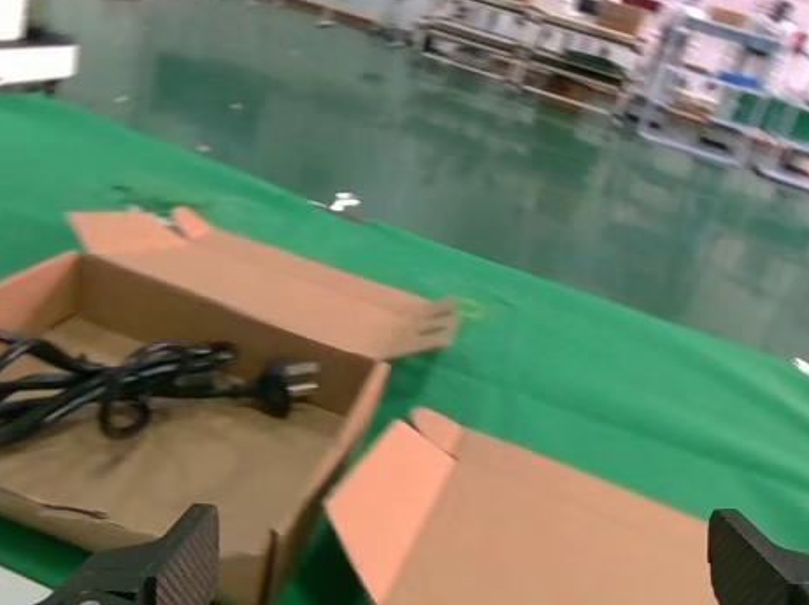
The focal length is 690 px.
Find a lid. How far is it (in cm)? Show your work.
Position in the image: (332, 306)
Endpoints: (74, 214), (449, 343)
Size in the image = sqrt((449 - 74)^2 + (343 - 214)^2) = 397 px
Real size ≈ 31.5 cm
Depth = focal length * real size / size in the image = 690 * 31.5 / 397 = 54.7 cm
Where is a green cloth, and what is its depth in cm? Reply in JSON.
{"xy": [678, 414], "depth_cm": 61.5}
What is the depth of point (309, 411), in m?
0.482
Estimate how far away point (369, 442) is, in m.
0.463
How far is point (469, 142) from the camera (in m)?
4.619
